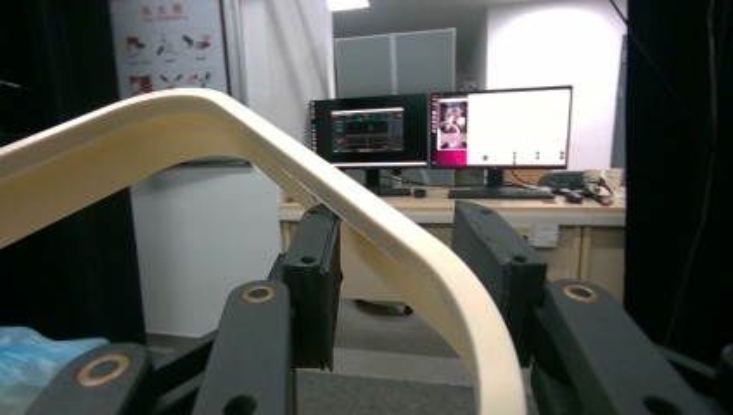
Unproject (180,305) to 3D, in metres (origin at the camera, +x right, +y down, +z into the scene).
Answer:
(-0.882, 0.467, 1.787)

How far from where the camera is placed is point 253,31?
4.858 feet

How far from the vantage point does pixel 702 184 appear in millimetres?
942

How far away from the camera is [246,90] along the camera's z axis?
5.016 feet

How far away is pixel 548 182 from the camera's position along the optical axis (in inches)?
68.74

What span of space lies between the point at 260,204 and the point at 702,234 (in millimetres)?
1458

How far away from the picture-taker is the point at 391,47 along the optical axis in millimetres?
2108

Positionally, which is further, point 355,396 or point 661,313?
point 355,396

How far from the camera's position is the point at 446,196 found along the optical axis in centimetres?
165.8

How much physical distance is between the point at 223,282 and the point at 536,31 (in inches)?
143.73

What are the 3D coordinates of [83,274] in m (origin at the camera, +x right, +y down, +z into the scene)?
(-1.080, 0.256, 1.430)

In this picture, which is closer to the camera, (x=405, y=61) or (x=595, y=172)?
(x=595, y=172)

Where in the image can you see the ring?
(346, 208)

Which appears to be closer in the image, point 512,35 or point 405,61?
point 405,61

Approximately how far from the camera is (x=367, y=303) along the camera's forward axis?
224.4cm

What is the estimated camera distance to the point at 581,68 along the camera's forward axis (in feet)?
11.818

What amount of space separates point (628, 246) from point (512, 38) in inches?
127.51

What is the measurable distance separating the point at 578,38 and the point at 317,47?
9.420 ft
